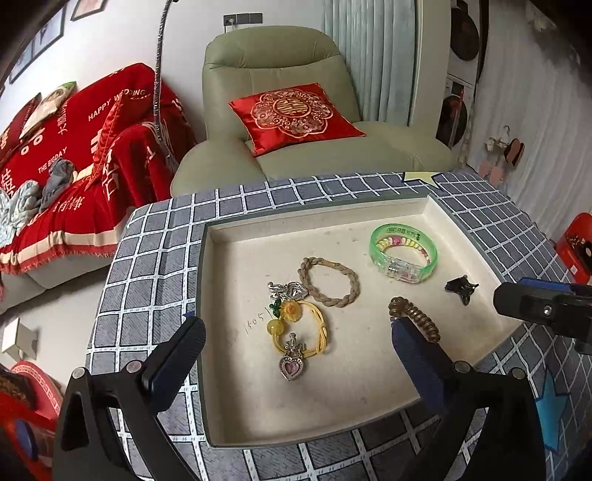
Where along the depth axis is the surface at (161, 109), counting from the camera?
Around 33.0 in.
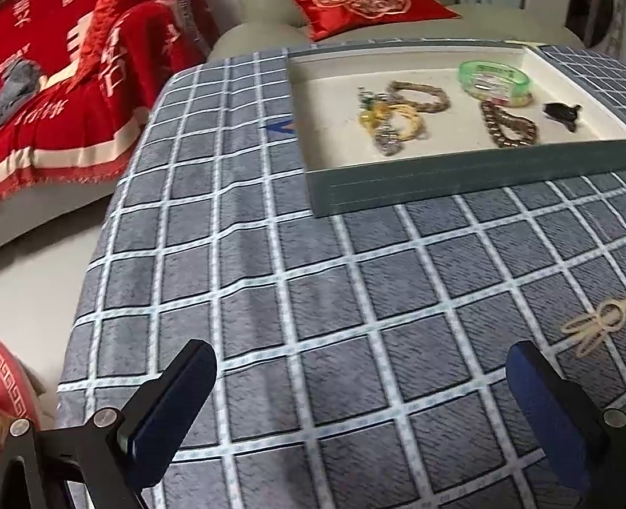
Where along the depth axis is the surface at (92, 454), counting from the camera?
Around 2.3 in.
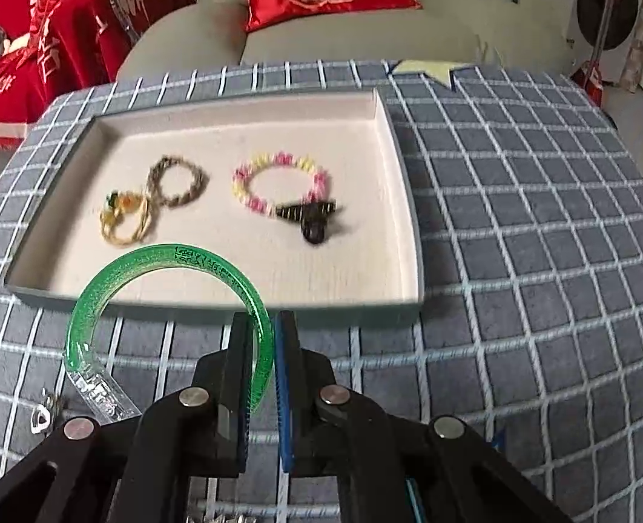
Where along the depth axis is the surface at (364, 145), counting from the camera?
Around 12.4 in.
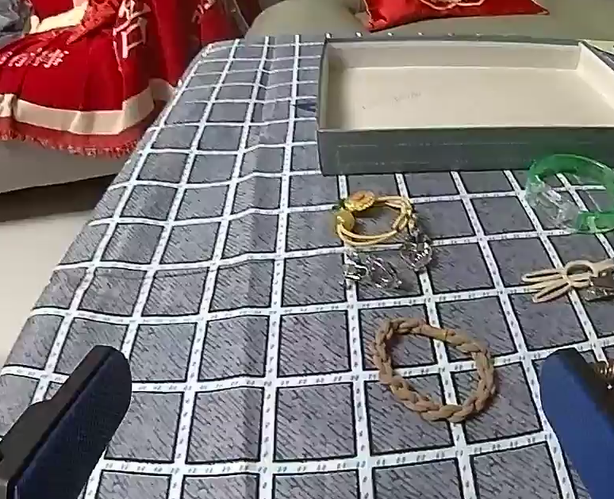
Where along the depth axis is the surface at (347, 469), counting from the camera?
Around 7.1 in.
